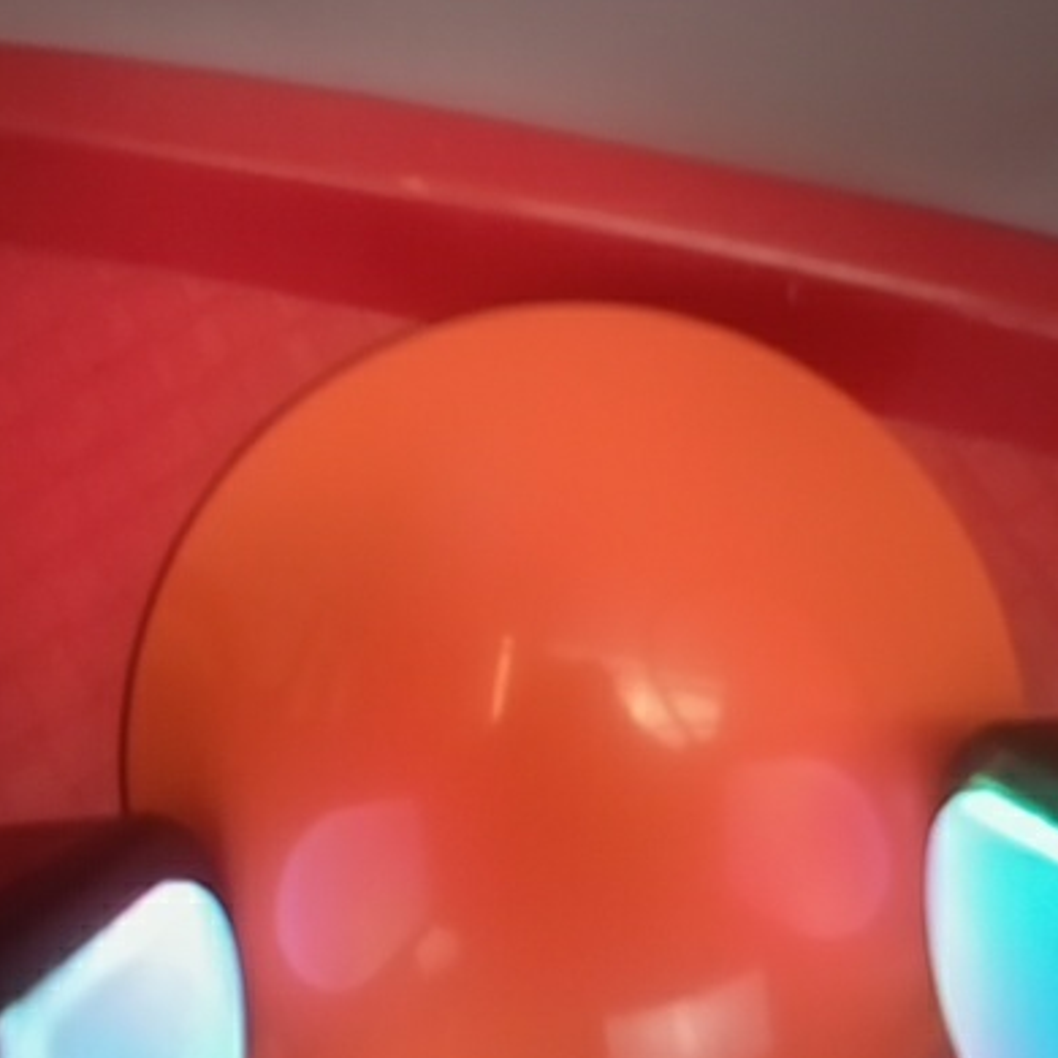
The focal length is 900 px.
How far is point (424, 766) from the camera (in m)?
0.067
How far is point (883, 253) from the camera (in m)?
0.098
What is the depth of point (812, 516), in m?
0.073
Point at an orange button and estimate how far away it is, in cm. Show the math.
Position in the image: (571, 671)
Edges: (128, 743), (948, 743)
Apparent size = 948 - 128 = 820 px
Real size ≈ 6.4 cm
Distance = focal length × real size / apparent size = 900 × 6.4 / 820 = 7.0 cm
